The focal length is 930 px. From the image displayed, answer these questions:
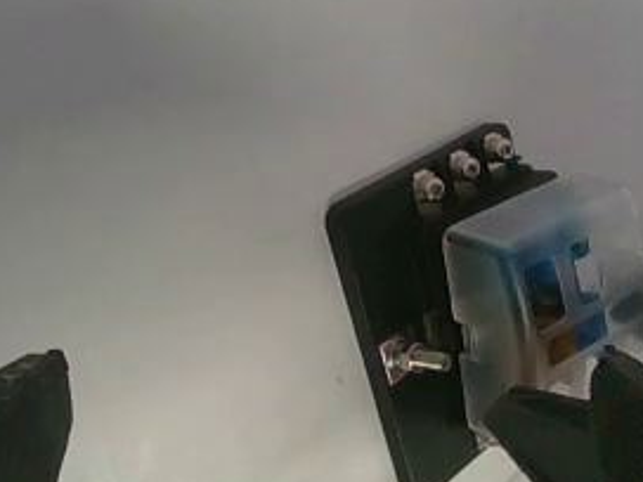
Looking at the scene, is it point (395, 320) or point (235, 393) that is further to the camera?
point (395, 320)

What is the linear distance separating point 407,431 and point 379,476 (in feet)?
0.047

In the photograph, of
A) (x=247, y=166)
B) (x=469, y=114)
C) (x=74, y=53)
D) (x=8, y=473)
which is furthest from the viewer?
(x=469, y=114)

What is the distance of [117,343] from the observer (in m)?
0.188

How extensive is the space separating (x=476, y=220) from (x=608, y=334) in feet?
0.148

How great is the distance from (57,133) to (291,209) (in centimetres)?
5.9

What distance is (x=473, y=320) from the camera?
227 mm

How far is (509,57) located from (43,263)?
5.86 inches

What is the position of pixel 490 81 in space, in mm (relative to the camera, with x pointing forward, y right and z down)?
(259, 47, -45)

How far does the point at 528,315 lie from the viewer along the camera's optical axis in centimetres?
21.8

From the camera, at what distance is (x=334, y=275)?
0.225 m

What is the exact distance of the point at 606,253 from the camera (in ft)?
0.762

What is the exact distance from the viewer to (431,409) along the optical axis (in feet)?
0.795

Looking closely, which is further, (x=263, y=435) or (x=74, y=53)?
(x=263, y=435)

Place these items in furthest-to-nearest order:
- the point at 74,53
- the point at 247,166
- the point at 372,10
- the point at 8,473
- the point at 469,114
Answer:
the point at 469,114 → the point at 372,10 → the point at 247,166 → the point at 74,53 → the point at 8,473

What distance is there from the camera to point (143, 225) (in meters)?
0.190

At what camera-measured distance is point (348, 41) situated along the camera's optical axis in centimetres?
22.3

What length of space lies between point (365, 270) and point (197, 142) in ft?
0.177

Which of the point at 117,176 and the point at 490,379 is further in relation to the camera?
the point at 490,379

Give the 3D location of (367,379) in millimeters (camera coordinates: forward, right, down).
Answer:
(234, 12, 35)

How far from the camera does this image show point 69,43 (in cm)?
17.8

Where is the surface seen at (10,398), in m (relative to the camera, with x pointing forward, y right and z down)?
(0.127, -0.043, 0.022)
